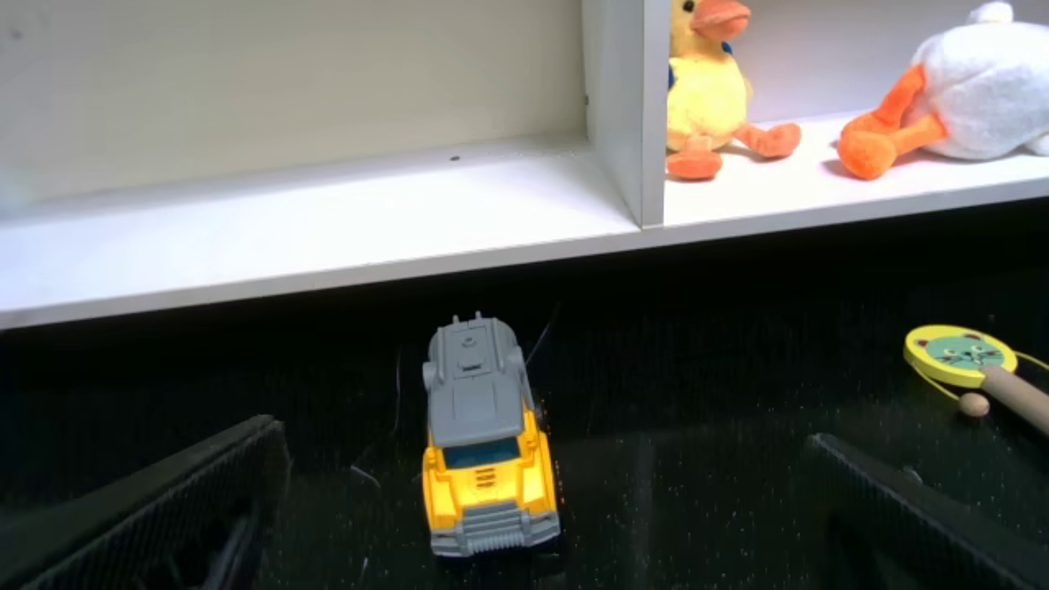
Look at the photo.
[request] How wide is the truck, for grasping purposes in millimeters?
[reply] about 48 mm
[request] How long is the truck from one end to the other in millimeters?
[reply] about 111 mm
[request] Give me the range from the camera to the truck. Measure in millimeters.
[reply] about 217 mm
